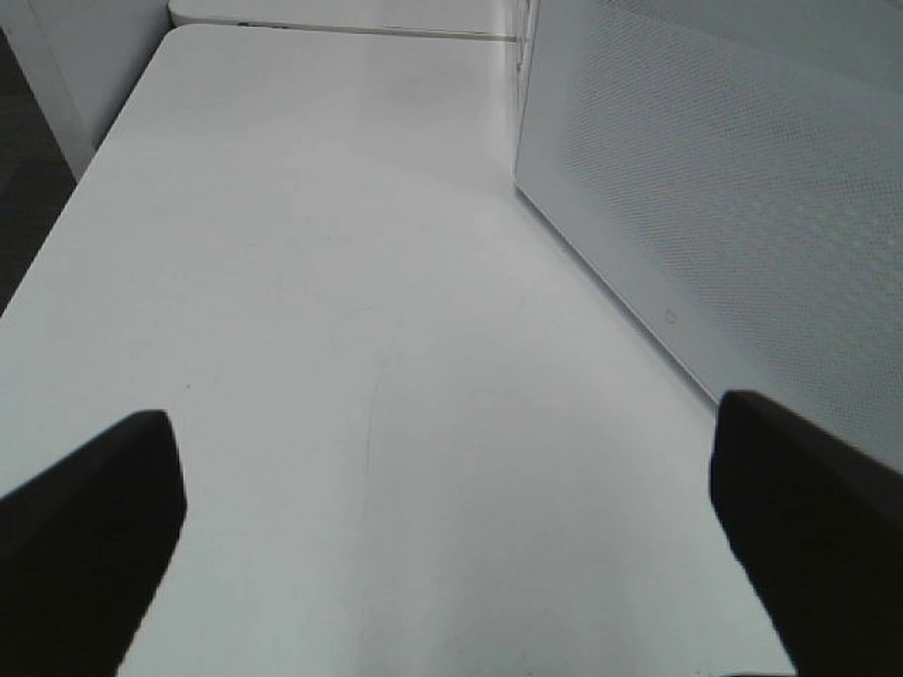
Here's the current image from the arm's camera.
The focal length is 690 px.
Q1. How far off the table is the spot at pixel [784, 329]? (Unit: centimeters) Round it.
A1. 9

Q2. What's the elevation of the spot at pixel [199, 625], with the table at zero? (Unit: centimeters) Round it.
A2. 0

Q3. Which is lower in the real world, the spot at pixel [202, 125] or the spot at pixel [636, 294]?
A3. spot at pixel [202, 125]

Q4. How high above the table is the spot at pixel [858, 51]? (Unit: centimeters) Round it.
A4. 23

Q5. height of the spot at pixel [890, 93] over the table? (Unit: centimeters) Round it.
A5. 22

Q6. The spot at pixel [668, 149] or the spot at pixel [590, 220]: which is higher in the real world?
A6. spot at pixel [668, 149]

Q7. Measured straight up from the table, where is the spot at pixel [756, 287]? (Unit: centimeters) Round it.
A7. 10

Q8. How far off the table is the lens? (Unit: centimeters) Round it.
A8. 36

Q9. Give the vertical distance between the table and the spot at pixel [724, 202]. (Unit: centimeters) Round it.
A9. 13

